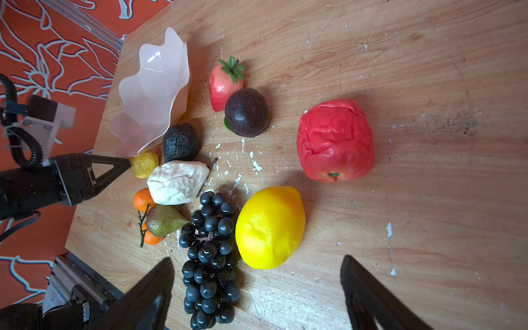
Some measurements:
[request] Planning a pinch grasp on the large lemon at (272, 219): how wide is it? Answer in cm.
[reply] Around 7.0 centimeters
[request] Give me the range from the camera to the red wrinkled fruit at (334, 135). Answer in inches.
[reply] Around 6.0 inches
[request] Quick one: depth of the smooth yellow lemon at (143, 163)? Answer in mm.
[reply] Around 365 millimeters
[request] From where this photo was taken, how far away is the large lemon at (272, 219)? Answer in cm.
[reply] Around 17.6 centimeters
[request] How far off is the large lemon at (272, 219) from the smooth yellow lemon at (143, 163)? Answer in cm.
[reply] Around 30.9 centimeters
